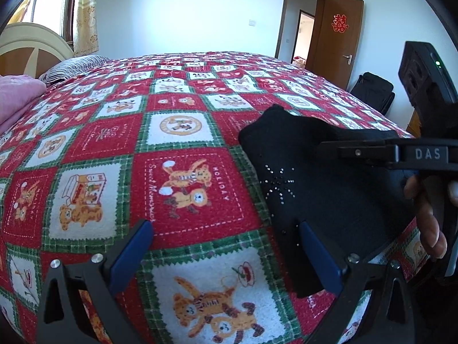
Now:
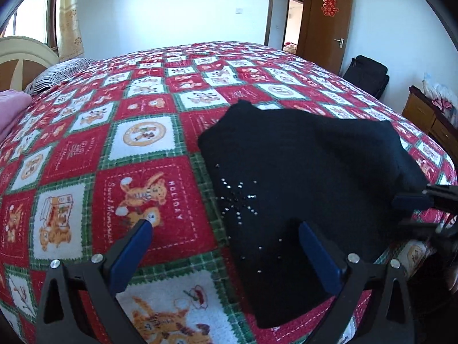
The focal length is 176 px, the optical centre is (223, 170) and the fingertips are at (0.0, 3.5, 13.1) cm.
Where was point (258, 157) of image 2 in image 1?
[293, 151]
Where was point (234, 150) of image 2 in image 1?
[273, 144]
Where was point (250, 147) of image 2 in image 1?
[286, 142]
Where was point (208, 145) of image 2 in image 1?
[249, 138]
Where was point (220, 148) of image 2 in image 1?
[261, 141]
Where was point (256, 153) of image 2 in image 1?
[291, 147]
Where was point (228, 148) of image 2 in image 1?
[269, 141]
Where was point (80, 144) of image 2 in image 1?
[111, 129]
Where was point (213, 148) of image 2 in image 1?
[254, 141]
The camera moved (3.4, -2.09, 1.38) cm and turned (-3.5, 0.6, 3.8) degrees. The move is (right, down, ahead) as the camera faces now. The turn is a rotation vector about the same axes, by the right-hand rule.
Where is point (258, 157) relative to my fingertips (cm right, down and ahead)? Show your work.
Same point in image 1: (293, 151)
Lens distortion: too large to triangulate
Depth by eye ~ 13.9 cm
Right of the camera = (x - centre x) * depth / focal length = (258 - 223) * 13.9 / 176 = 2.8 cm
Down from the camera = (y - centre y) * depth / focal length = (157 - 170) * 13.9 / 176 = -1.0 cm
Offset = (right, down, depth) - fingertips = (2.8, -1.0, 13.9) - (0.0, 3.5, 13.1) = (2.8, -4.5, 0.8) cm
Between the fingers? no
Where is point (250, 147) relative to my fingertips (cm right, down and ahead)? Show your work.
Same point in image 1: (286, 142)
Lens distortion: too large to triangulate
Depth by eye ~ 14.4 cm
Right of the camera = (x - centre x) * depth / focal length = (250 - 223) * 14.4 / 176 = 2.2 cm
Down from the camera = (y - centre y) * depth / focal length = (147 - 170) * 14.4 / 176 = -1.9 cm
Offset = (right, down, depth) - fingertips = (2.2, -1.9, 14.4) - (0.0, 3.5, 13.1) = (2.2, -5.4, 1.3) cm
Between the fingers? no
